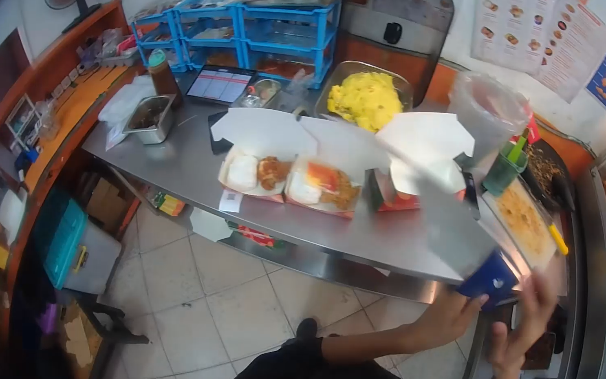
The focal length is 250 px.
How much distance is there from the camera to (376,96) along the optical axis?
2.326 ft

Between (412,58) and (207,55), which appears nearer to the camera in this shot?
(412,58)

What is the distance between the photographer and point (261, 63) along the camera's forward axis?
37.28 inches

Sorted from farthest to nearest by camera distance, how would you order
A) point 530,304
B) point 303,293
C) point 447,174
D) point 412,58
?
1. point 303,293
2. point 412,58
3. point 447,174
4. point 530,304

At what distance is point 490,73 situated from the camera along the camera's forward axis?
67.7 cm

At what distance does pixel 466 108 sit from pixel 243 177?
64.8 centimetres

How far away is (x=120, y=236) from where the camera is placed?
1440 millimetres

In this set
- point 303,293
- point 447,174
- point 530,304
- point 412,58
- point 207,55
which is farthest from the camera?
point 303,293

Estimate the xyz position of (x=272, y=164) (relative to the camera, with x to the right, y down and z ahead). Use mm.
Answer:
(-80, -66, 661)

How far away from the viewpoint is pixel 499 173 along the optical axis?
0.564 m

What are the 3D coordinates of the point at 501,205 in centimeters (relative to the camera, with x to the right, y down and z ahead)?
(62.3, 5.2, 61.2)

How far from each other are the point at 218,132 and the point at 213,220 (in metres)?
0.863

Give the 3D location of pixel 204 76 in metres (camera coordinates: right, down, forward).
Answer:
(-0.397, -0.434, 0.856)

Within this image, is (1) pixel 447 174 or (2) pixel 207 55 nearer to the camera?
(1) pixel 447 174

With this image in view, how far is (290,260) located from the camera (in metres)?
1.283

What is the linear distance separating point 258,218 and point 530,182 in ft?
3.109

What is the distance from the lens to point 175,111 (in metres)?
0.843

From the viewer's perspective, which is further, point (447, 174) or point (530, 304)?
point (447, 174)

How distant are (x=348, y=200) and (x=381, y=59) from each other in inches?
24.54

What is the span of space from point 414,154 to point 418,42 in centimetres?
48.7

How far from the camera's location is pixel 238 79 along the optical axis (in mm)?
844

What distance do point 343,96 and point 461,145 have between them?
39.1 centimetres

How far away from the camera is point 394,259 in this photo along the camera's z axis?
0.574 metres
